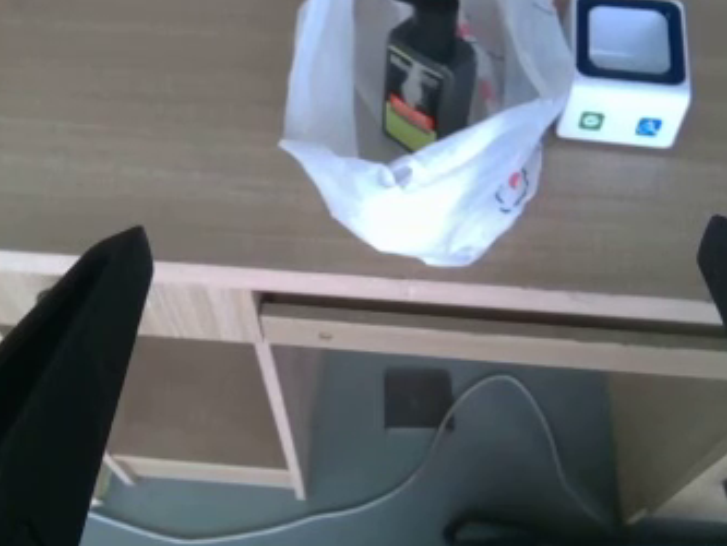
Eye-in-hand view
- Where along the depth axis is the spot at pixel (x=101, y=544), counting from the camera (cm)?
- 106.5 centimeters
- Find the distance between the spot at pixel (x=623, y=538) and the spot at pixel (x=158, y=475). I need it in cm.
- 69.3 centimeters
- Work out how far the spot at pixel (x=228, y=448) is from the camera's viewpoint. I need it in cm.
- 103.4 centimeters
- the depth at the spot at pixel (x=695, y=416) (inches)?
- 34.1 inches
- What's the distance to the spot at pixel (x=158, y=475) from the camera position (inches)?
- 43.5 inches
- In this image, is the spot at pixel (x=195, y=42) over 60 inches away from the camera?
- no
